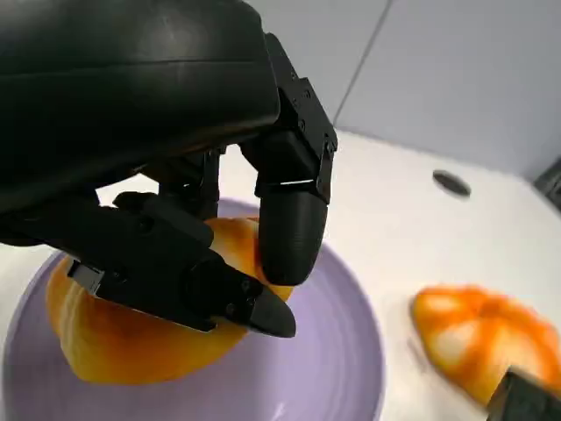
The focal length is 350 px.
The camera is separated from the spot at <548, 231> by 39.1 centimeters.
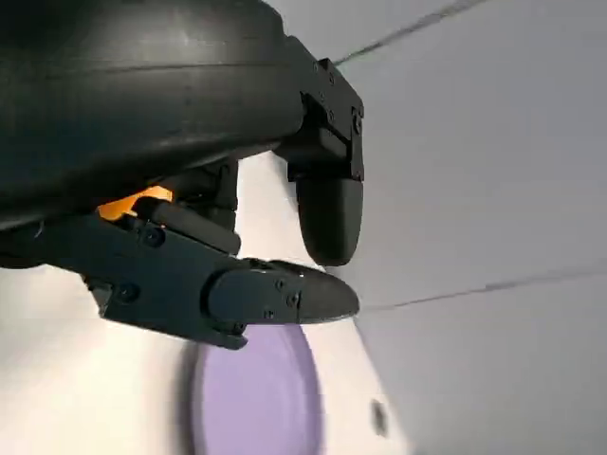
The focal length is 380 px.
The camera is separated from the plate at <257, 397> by 32.2 centimeters.
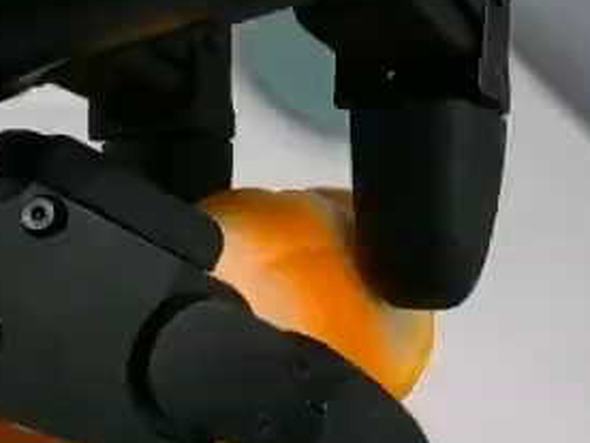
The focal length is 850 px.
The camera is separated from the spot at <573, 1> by 36.1 centimeters.
